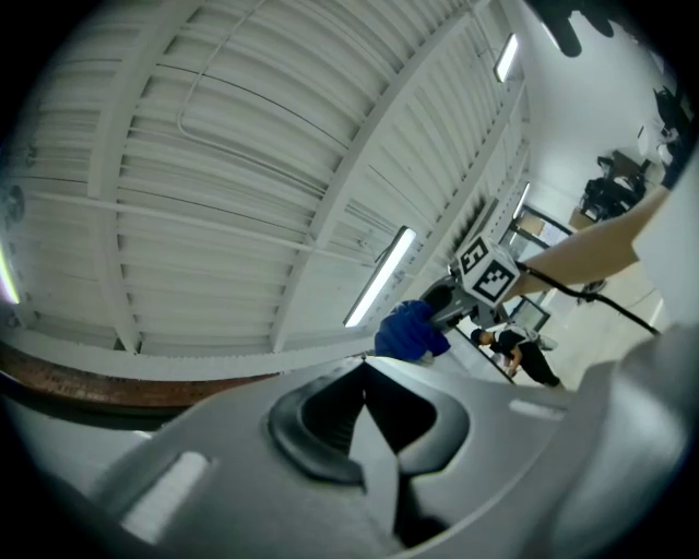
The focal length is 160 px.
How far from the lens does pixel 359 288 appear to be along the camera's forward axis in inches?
79.72

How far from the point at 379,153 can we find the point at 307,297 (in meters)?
1.47

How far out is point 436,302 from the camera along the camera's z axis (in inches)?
12.06

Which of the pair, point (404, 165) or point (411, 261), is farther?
point (411, 261)

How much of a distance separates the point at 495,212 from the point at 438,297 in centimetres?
329.2

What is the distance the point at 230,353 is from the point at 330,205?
1.71 m

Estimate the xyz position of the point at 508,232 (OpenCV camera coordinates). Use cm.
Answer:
(444.7, -138.2, 377.7)

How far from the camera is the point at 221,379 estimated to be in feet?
3.68

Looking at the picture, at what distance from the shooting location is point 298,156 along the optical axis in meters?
0.88

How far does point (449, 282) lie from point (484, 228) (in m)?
3.16

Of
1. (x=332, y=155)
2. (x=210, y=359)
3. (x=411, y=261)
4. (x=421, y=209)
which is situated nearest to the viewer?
(x=332, y=155)

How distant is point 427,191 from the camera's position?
167.1 centimetres

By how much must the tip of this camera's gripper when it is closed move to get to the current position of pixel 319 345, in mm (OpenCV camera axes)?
(-502, 832, 1980)

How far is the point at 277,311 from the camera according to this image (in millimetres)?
1509

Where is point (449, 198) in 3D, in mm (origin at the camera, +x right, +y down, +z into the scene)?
(1243, -1088, 1938)

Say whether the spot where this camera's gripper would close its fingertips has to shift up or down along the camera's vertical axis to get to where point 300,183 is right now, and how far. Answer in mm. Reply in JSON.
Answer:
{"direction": "up", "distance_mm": 692}

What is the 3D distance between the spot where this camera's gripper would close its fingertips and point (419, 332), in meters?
0.16

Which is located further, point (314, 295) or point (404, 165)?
point (314, 295)

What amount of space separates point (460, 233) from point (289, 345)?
329.4 cm

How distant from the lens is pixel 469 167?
5.794 ft

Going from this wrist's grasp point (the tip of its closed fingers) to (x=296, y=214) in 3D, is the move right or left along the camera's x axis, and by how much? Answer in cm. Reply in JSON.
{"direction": "left", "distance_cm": 44.0}

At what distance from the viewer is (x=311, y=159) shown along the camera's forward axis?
928 mm

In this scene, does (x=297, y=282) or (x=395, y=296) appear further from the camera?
(x=395, y=296)

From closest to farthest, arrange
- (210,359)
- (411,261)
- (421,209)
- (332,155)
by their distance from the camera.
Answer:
1. (332,155)
2. (210,359)
3. (421,209)
4. (411,261)

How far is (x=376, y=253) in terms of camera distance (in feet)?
6.01

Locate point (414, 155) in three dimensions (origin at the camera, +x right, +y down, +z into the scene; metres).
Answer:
(0.538, -1.154, 1.296)

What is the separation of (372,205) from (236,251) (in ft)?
3.87
